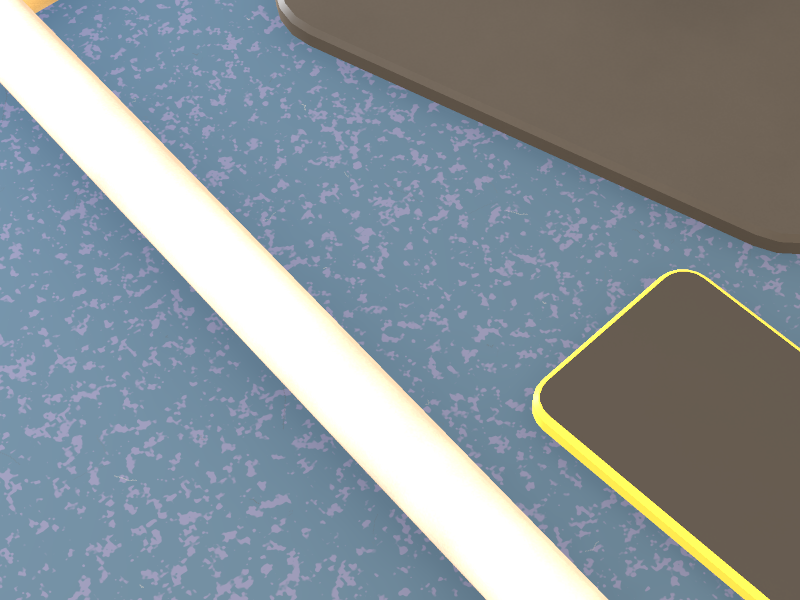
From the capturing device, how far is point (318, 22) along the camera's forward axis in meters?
0.694

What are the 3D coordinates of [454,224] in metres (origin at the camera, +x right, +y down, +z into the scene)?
(0.018, -0.025, 0.658)

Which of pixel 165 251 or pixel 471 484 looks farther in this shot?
pixel 165 251

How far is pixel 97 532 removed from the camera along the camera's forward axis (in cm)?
59.5

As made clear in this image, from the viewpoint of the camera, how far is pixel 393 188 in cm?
66.6

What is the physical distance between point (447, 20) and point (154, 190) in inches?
5.02

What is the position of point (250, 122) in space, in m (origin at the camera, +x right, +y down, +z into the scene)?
(-0.051, -0.060, 0.682)

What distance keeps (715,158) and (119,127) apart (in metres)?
0.195

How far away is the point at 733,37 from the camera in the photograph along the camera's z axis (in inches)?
27.17

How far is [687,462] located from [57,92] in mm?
237

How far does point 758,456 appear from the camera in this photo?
59.9 cm

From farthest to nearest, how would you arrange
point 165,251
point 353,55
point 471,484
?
point 353,55 → point 165,251 → point 471,484

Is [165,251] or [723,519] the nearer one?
[723,519]

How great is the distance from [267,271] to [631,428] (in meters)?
0.121

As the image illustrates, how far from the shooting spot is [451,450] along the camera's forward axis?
0.583 meters

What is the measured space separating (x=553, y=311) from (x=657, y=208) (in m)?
0.054

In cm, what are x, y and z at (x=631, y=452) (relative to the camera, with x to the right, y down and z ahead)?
(6.9, 4.6, 60.0)

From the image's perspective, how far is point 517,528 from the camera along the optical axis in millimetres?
567

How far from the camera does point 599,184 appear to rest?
2.189 feet

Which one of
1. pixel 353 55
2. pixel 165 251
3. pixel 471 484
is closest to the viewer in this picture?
pixel 471 484

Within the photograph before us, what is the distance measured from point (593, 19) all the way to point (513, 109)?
49 mm

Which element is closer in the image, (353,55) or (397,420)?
(397,420)

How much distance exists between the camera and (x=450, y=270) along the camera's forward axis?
648 mm
